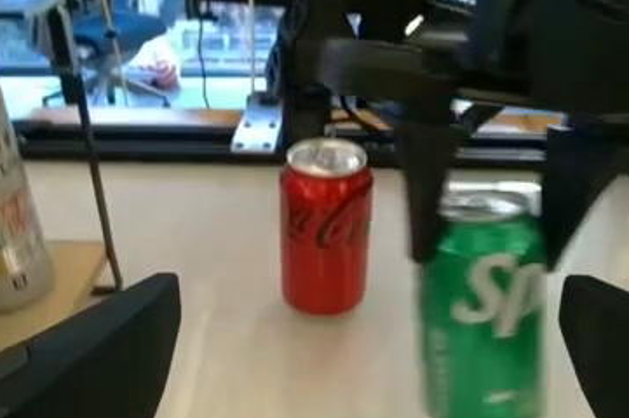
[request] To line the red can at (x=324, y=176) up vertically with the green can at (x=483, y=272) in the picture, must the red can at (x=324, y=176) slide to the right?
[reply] yes
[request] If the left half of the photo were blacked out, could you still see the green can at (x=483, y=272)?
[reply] yes
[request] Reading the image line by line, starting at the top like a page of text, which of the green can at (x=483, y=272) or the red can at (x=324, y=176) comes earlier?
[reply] the red can
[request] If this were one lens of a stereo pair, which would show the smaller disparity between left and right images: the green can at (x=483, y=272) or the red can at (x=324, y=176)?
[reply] the red can
